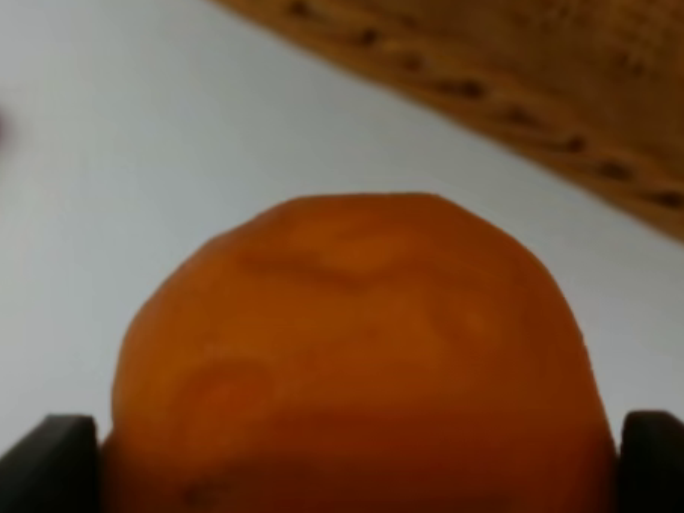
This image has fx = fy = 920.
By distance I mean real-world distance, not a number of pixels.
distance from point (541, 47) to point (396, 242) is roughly 0.142m
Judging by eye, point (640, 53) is 0.260m from the camera.
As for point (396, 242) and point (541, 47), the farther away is point (541, 47).
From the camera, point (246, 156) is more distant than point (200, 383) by 0.163m.
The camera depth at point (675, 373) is 0.293m.
